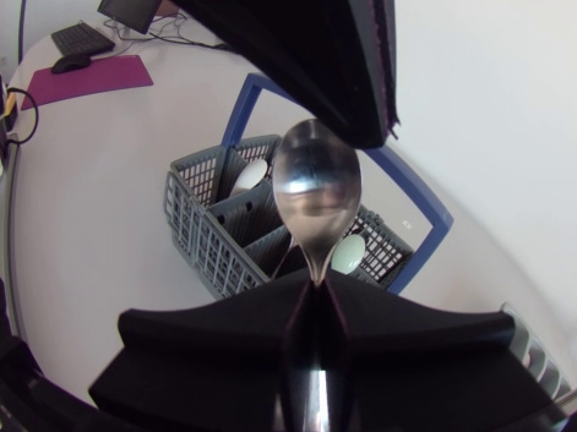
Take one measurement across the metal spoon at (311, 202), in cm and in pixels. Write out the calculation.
True size ≈ 2.5 cm
Edges: (277, 206), (359, 197)
Size in the image = √((359 − 277)² + (206 − 197)²) = 82 px
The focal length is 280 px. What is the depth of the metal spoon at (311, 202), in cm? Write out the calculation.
Depth = focal length × true size ÷ size in the image = 280 × 2.5 ÷ 82 = 8.5 cm
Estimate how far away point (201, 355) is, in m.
0.04
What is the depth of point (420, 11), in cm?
62.5
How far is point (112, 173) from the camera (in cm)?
32.7
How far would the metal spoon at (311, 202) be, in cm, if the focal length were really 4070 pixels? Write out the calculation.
Depth = focal length × true size ÷ size in the image = 4070 × 2.5 ÷ 82 = 124.1 cm
